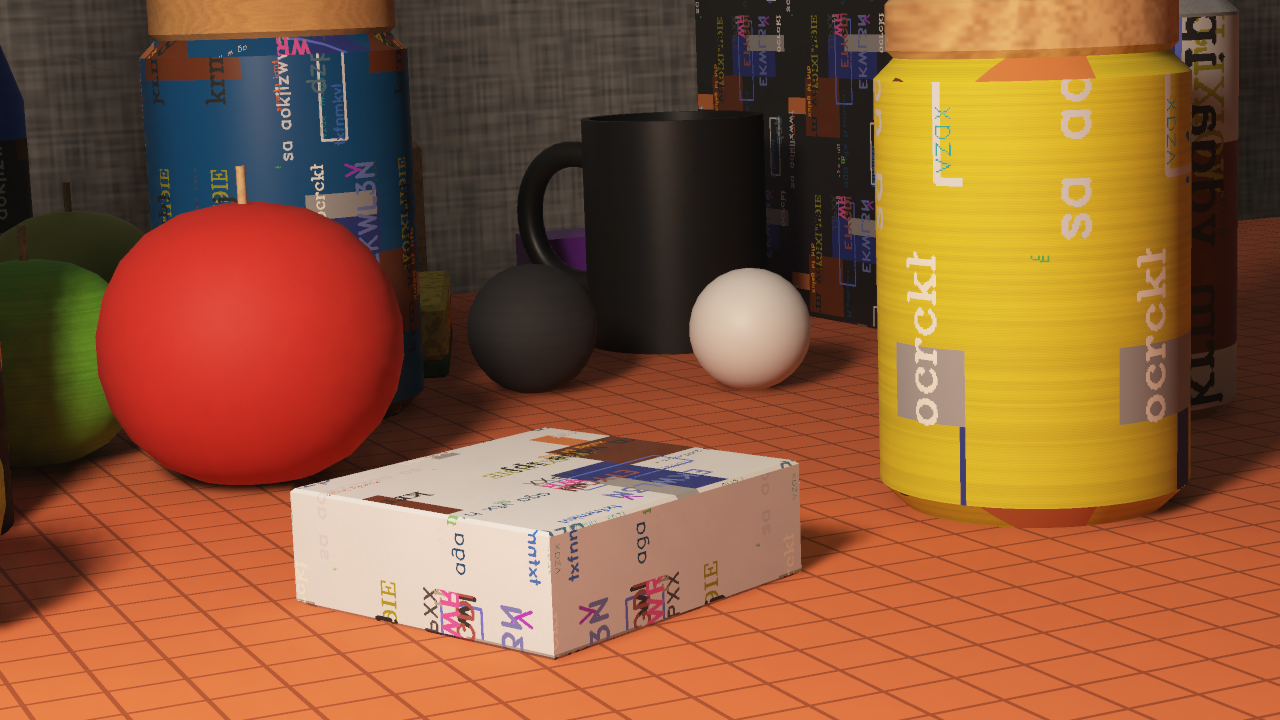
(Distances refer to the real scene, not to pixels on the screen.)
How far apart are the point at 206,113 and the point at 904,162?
0.237 meters

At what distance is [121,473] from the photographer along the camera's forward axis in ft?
2.090

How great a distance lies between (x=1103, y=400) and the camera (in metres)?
0.525

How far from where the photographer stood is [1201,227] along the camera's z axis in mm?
646

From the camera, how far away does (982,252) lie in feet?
1.715

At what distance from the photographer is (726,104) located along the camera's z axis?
0.934m

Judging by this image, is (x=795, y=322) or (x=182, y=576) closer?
(x=182, y=576)

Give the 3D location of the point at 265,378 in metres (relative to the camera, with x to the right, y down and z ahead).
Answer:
(-0.096, 0.005, 0.577)

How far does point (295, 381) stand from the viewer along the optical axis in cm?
57.9

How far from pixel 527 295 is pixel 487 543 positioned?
280 millimetres

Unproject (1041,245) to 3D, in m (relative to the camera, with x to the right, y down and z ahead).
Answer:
(0.093, -0.026, 0.518)

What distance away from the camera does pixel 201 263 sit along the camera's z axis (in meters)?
0.580

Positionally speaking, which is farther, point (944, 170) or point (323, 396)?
point (323, 396)

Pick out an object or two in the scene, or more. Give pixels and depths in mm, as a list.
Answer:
- ball [532,328]: 719 mm
- box [546,538]: 437 mm

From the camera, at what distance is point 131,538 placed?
557 millimetres

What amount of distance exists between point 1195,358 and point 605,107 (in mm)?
747

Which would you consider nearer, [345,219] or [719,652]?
[719,652]

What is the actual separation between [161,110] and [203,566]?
20.3cm
